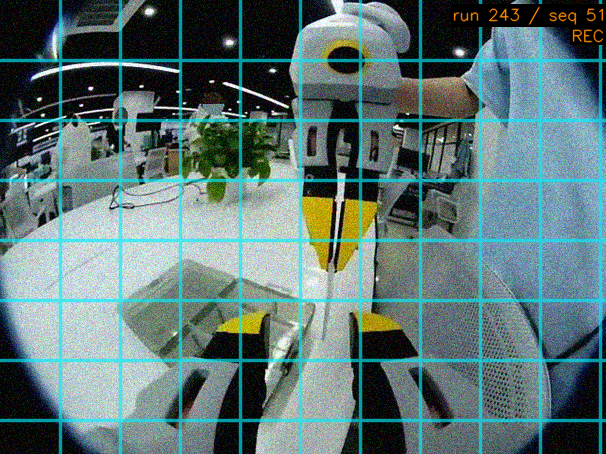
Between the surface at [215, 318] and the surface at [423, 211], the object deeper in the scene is the surface at [423, 211].
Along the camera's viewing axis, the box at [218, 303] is 22 cm out.
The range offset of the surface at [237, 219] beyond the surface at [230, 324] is 47 cm.
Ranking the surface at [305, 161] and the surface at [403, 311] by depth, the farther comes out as the surface at [403, 311].
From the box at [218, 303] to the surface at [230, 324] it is 16 cm.
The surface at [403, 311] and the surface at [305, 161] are 24 cm apart.
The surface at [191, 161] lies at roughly 56 cm from the camera.
